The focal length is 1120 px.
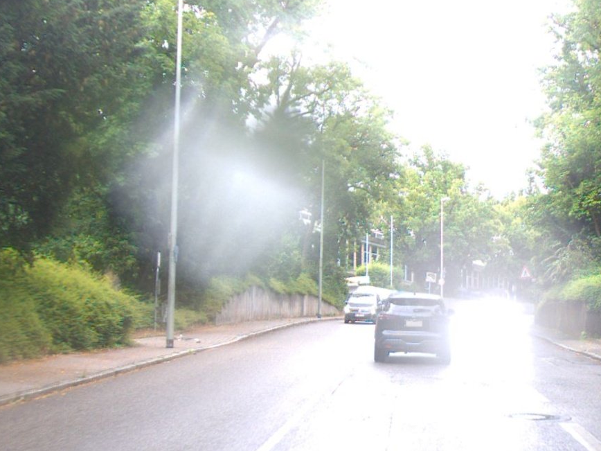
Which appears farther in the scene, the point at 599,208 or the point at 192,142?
the point at 599,208

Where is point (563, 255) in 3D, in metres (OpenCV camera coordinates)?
(11.45, 1.25, 47.93)

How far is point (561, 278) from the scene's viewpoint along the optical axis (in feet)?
156

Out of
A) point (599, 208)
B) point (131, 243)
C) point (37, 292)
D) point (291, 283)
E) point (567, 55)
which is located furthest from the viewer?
point (291, 283)

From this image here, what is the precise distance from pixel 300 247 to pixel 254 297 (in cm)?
2271

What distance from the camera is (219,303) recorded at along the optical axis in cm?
4661

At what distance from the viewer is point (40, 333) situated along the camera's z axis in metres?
24.9

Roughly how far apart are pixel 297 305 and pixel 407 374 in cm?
4530

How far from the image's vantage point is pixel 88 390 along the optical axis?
1906 cm

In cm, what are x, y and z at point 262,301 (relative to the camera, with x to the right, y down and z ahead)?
(-190, 371, 5775)

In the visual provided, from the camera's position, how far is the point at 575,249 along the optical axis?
162 ft

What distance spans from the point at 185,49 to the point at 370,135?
110 ft

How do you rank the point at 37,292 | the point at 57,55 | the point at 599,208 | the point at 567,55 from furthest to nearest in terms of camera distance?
the point at 567,55 > the point at 599,208 > the point at 37,292 > the point at 57,55

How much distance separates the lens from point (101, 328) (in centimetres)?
2854

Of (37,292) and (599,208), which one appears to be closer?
(37,292)

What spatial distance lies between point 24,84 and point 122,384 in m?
5.74

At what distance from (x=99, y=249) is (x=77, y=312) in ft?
47.2

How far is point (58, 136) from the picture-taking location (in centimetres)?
2326

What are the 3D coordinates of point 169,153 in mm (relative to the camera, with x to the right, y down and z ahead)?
(-4345, -2304, 38853)

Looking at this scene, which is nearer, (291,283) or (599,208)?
(599,208)

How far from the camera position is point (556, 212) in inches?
1887

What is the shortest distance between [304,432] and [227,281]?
37394 mm

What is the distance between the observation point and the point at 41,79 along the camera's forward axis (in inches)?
919
